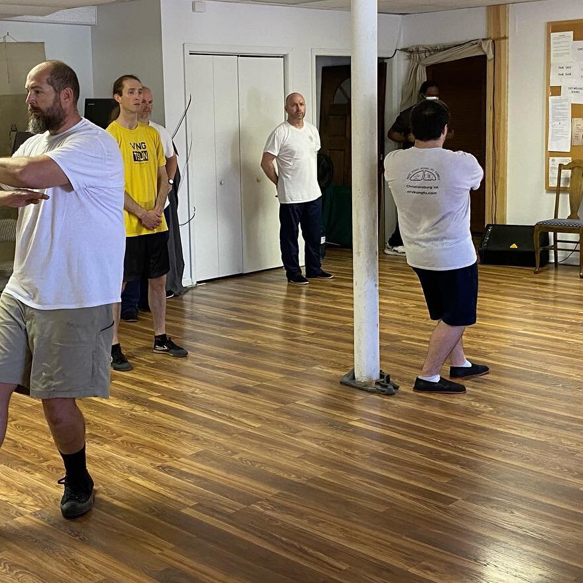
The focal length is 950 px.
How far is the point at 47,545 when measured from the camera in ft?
11.3

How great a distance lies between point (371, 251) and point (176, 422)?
1423 mm

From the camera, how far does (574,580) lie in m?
3.17

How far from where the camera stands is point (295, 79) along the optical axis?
9.17m

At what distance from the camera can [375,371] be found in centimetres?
539

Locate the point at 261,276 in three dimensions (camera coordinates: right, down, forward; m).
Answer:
(-0.28, -0.15, 8.97)

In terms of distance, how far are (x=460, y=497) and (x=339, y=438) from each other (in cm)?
84

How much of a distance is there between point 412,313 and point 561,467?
3.13m

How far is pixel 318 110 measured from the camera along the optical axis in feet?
34.6

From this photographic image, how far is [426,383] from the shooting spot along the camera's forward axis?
5240 mm

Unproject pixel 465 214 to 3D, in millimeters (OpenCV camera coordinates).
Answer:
(901, -401, 4973)

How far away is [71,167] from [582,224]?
639 centimetres

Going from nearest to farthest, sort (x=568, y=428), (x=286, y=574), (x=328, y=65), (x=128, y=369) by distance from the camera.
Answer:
(x=286, y=574)
(x=568, y=428)
(x=128, y=369)
(x=328, y=65)

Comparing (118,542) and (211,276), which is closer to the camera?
(118,542)

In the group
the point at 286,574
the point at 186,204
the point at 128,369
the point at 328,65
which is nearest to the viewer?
the point at 286,574

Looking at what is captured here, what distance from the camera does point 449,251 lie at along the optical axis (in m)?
4.92

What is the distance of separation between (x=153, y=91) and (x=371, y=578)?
5.76 metres

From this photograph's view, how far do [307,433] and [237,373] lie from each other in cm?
114

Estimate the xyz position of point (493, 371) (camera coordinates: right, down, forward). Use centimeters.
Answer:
(117, 46, 562)

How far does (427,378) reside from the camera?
524 centimetres

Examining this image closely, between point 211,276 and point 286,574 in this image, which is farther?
point 211,276

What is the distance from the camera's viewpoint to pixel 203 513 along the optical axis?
3.71 meters

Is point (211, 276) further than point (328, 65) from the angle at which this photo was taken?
No
